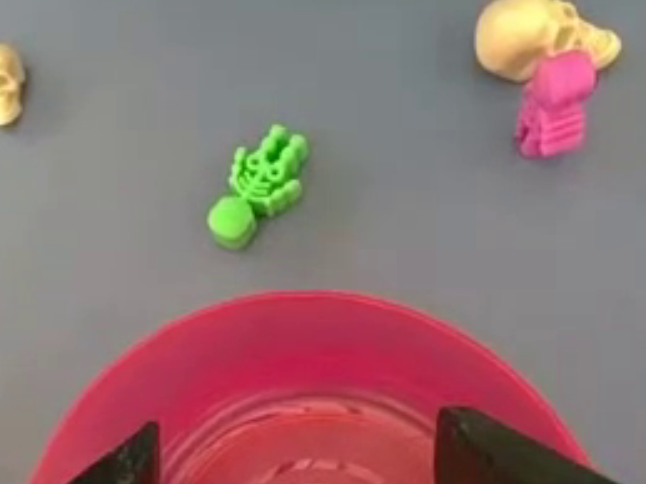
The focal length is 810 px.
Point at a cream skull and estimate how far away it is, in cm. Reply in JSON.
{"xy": [532, 26], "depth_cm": 19.6}
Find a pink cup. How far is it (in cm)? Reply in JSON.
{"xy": [293, 385], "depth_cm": 20.1}
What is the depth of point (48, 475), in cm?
17.2
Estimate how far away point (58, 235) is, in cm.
23.5
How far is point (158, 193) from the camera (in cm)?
23.0
